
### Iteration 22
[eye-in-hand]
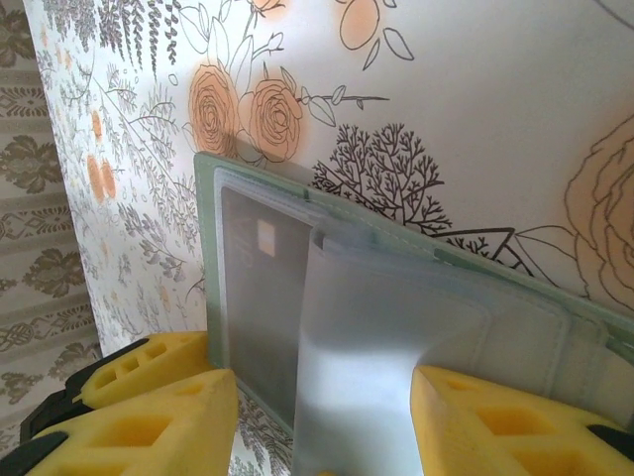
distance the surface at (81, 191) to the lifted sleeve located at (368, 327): 37 cm.
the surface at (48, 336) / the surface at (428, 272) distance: 59 cm.

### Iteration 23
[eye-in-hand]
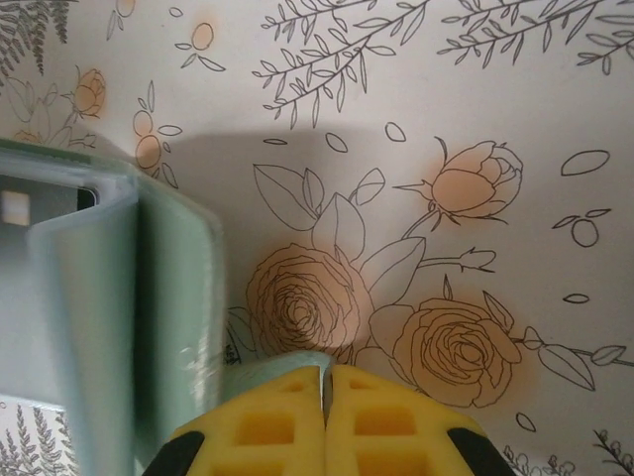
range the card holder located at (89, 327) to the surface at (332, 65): 9 cm.
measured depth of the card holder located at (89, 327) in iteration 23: 9 cm.
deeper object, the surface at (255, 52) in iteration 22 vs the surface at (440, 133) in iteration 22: The surface at (255, 52) in iteration 22.
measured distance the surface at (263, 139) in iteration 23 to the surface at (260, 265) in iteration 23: 4 cm.
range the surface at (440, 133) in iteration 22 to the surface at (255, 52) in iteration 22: 7 cm.
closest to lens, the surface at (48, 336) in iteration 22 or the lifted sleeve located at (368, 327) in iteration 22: The lifted sleeve located at (368, 327) in iteration 22.
